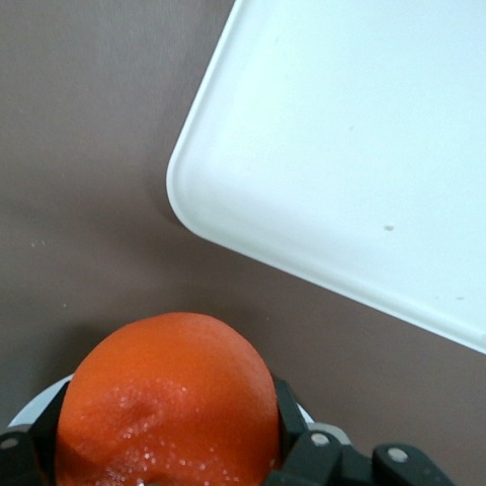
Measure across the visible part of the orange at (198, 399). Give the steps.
Physical size ≈ 6.8 cm
Edge pixels: (64, 399), (275, 399)
Size in the image = 275 - 64 = 211 px
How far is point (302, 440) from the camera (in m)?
0.109
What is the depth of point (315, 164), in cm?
22.7
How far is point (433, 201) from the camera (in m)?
0.237
